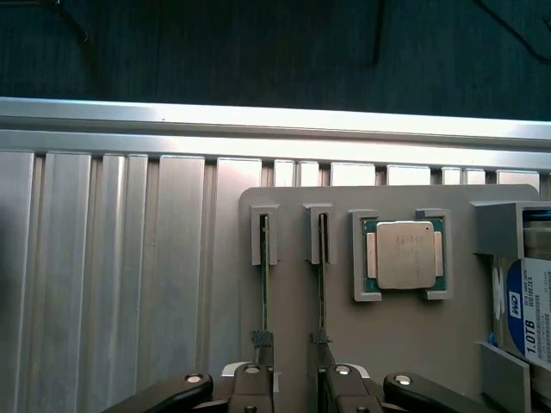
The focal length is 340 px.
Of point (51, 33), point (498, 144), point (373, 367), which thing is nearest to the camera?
point (373, 367)

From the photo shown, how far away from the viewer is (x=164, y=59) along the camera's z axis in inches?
43.04

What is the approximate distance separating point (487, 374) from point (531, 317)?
5.6 cm

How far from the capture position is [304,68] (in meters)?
1.109

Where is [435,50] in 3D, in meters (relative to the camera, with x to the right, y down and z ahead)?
(0.543, -0.543, 1.136)

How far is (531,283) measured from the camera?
0.624ft

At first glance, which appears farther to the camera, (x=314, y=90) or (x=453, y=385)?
(x=314, y=90)

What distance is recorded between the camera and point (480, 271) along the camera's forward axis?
230 millimetres

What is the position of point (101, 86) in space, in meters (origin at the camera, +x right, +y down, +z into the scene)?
(-0.558, -0.399, 1.079)

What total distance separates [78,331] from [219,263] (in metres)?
0.108

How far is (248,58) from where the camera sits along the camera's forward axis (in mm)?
1104

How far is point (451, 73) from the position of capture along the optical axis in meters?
1.132

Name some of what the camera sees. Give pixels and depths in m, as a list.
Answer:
- hard drive [529, 301]: 0.192 m
- square silver processor chip [405, 255]: 0.215 m
- ram [264, 275]: 0.210 m
- grey holder [405, 344]: 0.226 m

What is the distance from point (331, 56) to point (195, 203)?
1.042m

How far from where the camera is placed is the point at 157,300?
9.18 inches

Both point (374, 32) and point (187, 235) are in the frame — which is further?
point (374, 32)

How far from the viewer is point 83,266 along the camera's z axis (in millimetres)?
233
